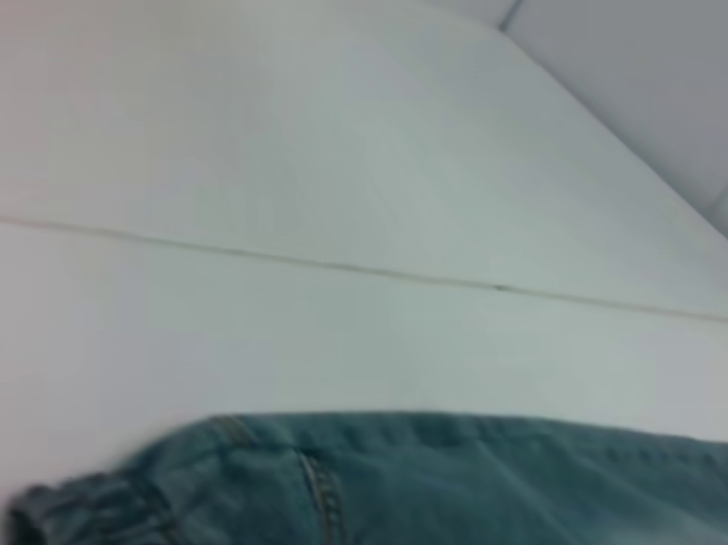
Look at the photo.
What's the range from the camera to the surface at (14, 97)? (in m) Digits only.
0.48

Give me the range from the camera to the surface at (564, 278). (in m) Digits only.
0.67

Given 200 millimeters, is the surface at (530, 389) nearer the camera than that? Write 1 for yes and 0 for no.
0

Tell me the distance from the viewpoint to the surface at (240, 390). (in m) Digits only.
0.38

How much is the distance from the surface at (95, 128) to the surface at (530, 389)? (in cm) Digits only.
27

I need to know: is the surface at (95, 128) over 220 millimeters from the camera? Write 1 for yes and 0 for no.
1

